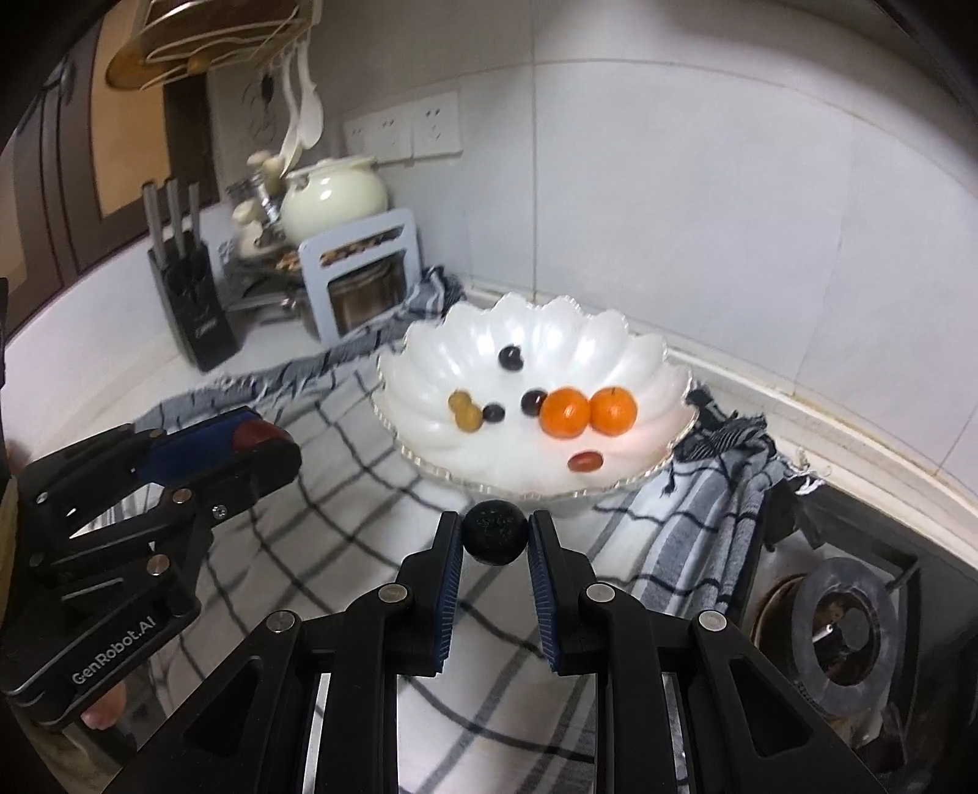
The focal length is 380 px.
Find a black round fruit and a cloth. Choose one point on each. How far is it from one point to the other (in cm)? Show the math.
Black round fruit: at (494, 528), depth ≈ 11.5 cm
Cloth: at (497, 723), depth ≈ 16.9 cm
Difference across the image ≈ 14.5 cm
Depth difference = 16.9 - 11.5 = 5.4 cm
Distance = √(difference across the image² + depth difference²) = √(14.5² + 5.4²) = 15.5 cm
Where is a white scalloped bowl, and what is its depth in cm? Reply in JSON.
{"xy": [511, 462], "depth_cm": 32.0}
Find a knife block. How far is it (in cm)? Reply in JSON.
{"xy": [184, 282], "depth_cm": 38.5}
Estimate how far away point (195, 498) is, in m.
0.080
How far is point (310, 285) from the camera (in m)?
0.392
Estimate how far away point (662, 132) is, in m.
0.255
